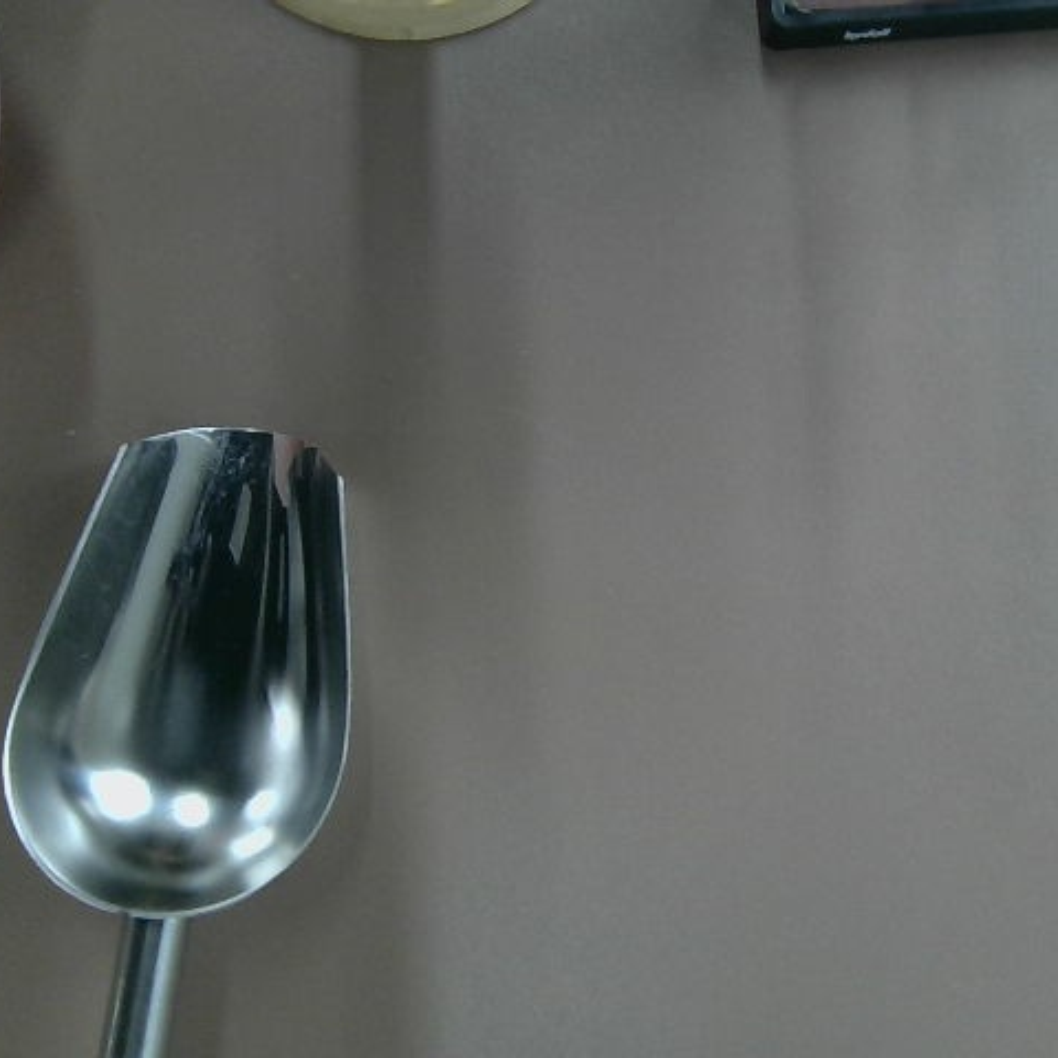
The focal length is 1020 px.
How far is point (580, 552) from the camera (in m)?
0.34
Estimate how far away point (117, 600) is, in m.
0.30
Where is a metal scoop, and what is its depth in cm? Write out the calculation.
Position in the image: (179, 726)
Edge pixels: (21, 685), (333, 794)
Size in pixels = √((333 − 21)² + (794 − 685)²) = 330 px
Real size ≈ 9.5 cm
Distance from the camera = focal length × real size / size in pixels = 1020 × 9.5 / 330 = 29.4 cm
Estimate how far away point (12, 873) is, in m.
0.33
